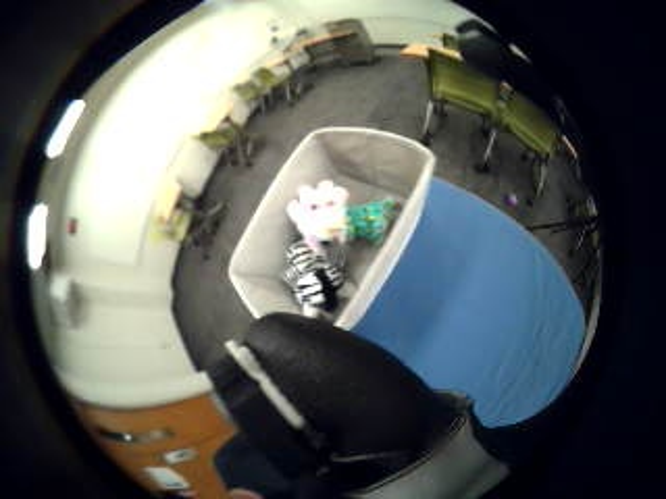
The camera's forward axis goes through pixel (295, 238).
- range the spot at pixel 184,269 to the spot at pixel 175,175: 4.6 feet
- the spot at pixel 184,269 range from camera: 6.9 feet
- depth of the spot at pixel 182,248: 7.5 feet
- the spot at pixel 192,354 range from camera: 5.4 feet
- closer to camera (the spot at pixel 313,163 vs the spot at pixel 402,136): the spot at pixel 313,163
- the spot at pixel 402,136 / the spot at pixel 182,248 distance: 10.5 feet
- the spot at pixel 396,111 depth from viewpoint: 3.8 feet
